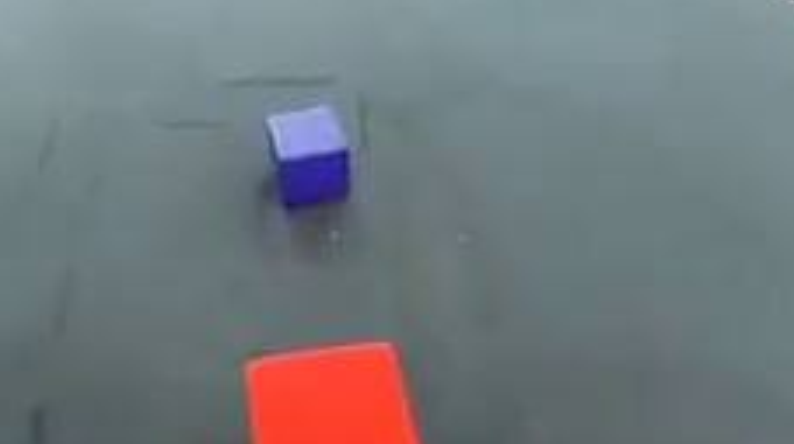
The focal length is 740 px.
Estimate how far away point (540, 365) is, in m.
0.286
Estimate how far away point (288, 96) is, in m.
0.370
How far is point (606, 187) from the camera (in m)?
0.341
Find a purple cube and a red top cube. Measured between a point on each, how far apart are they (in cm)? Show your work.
Purple cube: at (306, 138), depth ≈ 30.9 cm
Red top cube: at (330, 410), depth ≈ 14.1 cm
Difference in the image plane ≈ 9.9 cm
Depth difference = 30.9 - 14.1 = 16.8 cm
Straight-line distance = √(difference in the image plane² + depth difference²) = √(9.9² + 16.8²) = 19.5 cm
